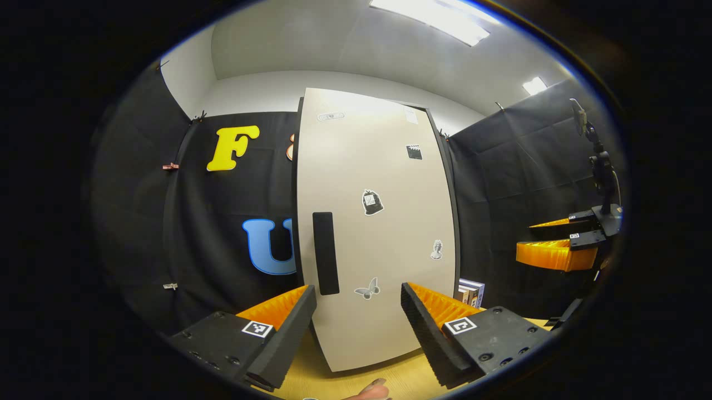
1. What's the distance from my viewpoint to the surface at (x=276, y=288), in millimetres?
699 mm.
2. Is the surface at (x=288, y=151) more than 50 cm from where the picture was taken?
Yes.
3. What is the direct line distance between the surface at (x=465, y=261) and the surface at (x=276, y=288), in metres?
1.146 m.
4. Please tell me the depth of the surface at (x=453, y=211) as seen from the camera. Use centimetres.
37.9 cm.
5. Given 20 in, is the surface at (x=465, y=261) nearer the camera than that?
No.
